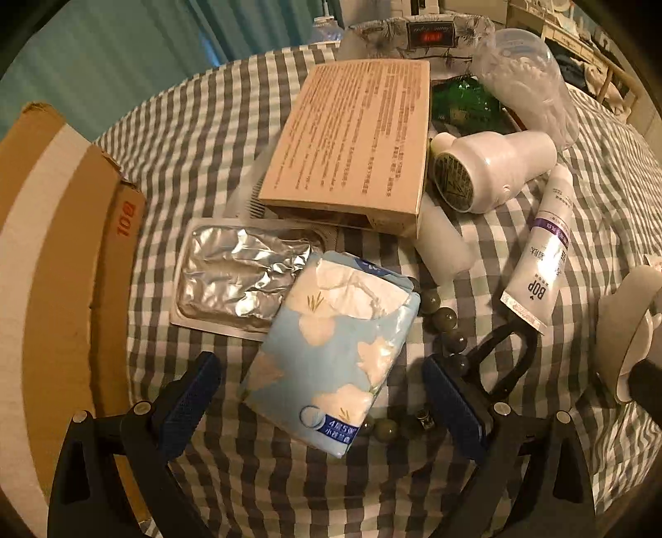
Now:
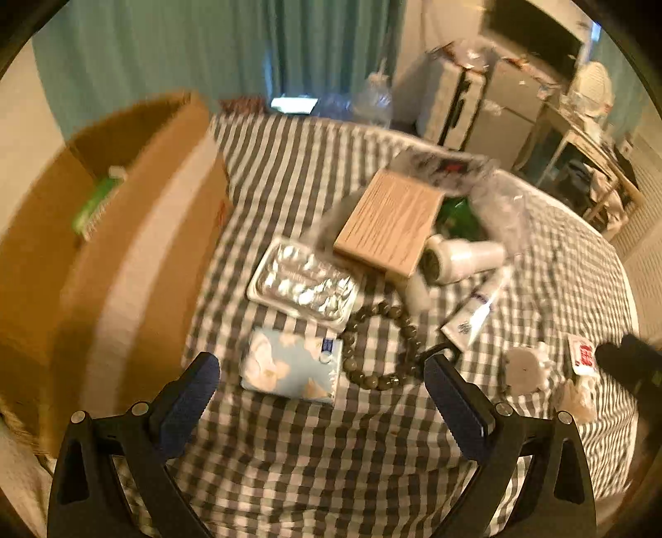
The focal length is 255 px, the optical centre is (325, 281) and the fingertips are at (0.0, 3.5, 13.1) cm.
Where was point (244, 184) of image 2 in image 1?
[156, 167]
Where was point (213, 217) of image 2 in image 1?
[102, 221]
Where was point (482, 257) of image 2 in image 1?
[530, 154]
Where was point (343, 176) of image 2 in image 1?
[278, 103]
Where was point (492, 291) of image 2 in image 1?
[560, 209]
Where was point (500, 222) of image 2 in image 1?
[532, 99]
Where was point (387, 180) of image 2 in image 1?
[329, 71]
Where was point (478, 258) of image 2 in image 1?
[525, 157]
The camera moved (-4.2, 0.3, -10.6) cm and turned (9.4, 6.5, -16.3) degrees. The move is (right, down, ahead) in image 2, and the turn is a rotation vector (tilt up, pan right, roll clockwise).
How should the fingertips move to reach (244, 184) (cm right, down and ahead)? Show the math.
Same point in image 1: (156, 167)
Lens distortion: too large to triangulate
Estimated depth ≈ 28.3 cm
Right of the camera ≈ -9.8 cm
Down from the camera ≈ -11.8 cm
Offset = (right, down, depth) − fingertips = (-9.8, -11.8, 28.3) − (0.0, 3.5, 13.1) = (-9.8, -15.3, 15.2) cm
Would closing now pinch that exact spot? no
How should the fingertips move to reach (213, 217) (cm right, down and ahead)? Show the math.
Same point in image 1: (102, 221)
Lens distortion: too large to triangulate
Estimated depth ≈ 21.4 cm
Right of the camera ≈ -10.3 cm
Down from the camera ≈ -5.9 cm
Offset = (right, down, depth) − fingertips = (-10.3, -5.9, 21.4) − (0.0, 3.5, 13.1) = (-10.3, -9.4, 8.3) cm
Would closing now pinch that exact spot? no
